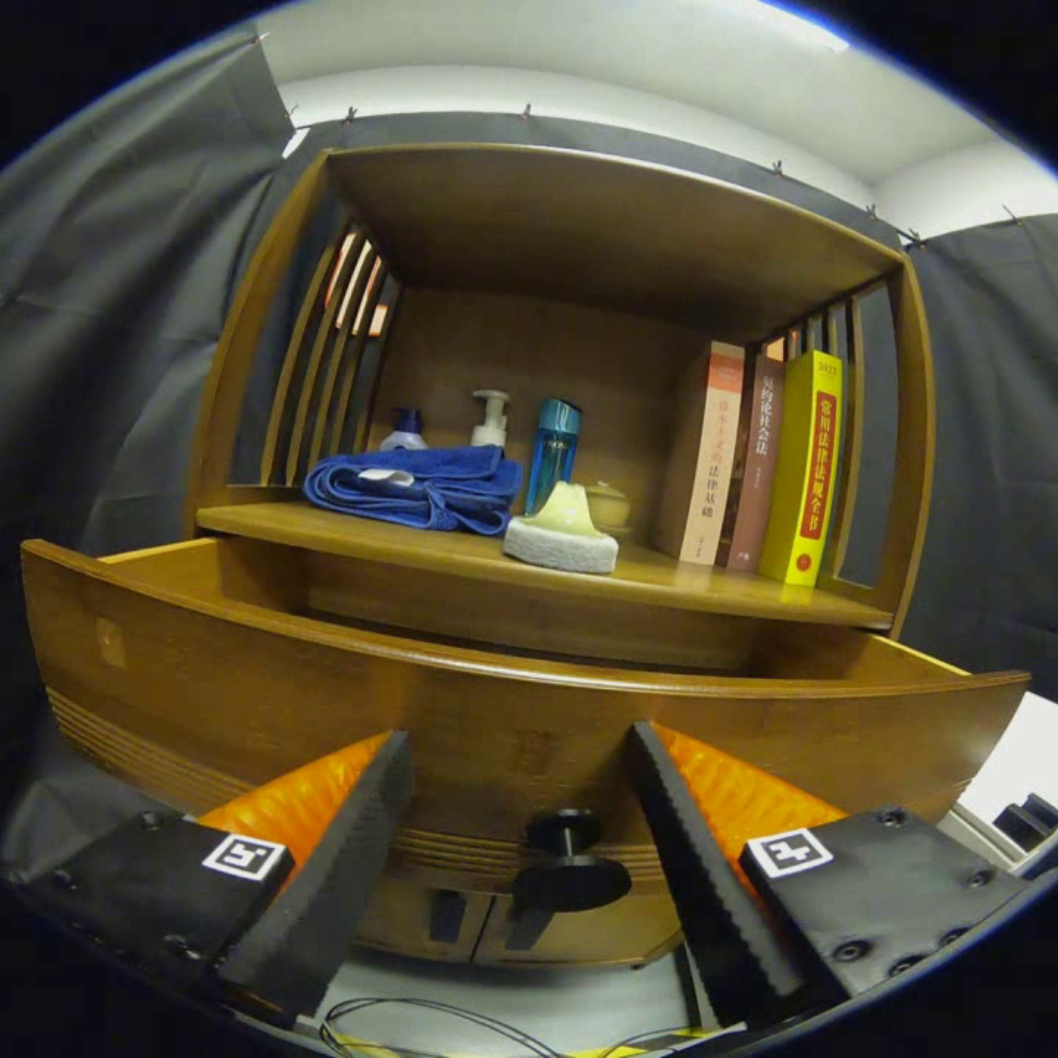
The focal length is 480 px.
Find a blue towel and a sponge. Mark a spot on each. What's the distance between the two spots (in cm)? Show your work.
Blue towel: at (463, 490), depth ~ 41.6 cm
Sponge: at (554, 538), depth ~ 31.0 cm
Gap in the image plane ~ 8.8 cm
Depth gap = 41.6 - 31.0 = 10.6 cm
Straight-line distance = sqrt(gap in the image plane**2 + depth gap**2) = sqrt(8.8**2 + 10.6**2) = 13.8 cm
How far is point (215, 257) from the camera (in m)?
0.764
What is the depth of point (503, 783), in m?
0.146
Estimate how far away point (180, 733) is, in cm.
14.6
